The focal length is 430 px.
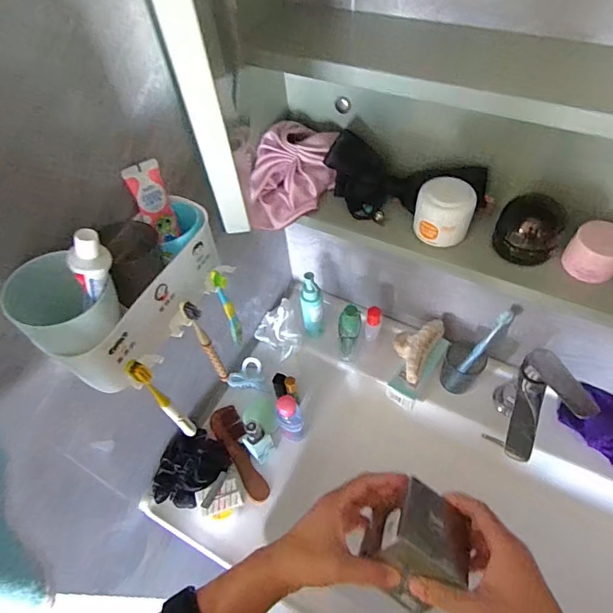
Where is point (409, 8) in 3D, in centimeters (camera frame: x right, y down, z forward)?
(10.0, -28.8, 41.4)

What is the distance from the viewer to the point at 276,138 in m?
0.503

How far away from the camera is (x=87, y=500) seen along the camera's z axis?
554mm

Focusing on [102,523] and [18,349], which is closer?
[18,349]

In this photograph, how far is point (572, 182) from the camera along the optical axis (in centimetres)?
43.6

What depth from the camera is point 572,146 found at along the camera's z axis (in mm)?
417

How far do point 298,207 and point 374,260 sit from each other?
0.222 m

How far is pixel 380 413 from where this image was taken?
0.824m

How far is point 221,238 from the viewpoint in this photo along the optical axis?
2.017ft

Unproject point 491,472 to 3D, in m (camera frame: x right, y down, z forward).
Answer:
(0.340, 0.306, 0.785)

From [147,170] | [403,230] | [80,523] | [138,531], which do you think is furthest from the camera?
[138,531]

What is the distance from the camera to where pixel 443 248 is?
472mm

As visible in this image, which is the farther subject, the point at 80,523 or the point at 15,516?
the point at 80,523

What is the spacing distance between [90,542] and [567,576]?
2.447 ft

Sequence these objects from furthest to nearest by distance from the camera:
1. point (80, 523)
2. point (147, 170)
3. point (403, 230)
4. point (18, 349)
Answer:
point (80, 523)
point (403, 230)
point (147, 170)
point (18, 349)

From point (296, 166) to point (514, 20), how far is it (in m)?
0.250

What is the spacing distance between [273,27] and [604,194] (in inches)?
14.83

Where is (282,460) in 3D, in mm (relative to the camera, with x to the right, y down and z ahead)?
(-38, 245, 681)

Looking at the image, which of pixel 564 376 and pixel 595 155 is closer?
pixel 595 155

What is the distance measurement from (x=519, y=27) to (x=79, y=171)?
16.13 inches

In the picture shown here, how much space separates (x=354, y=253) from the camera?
719 millimetres

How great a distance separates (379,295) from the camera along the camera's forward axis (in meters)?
0.758

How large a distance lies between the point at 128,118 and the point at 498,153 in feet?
1.225
